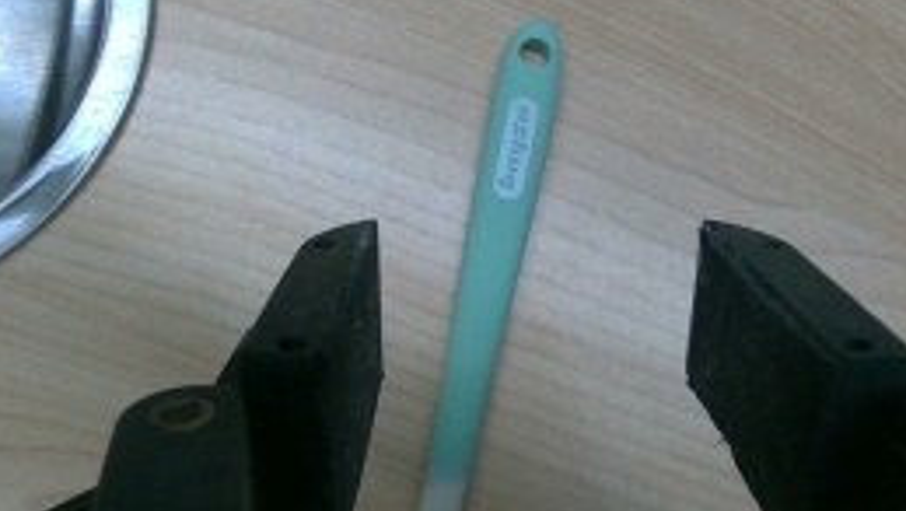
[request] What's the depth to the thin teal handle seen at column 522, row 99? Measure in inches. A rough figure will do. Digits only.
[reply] 7
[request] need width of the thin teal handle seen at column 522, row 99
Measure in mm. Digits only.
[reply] 13
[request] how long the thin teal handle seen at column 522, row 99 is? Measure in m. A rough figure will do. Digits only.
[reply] 0.11
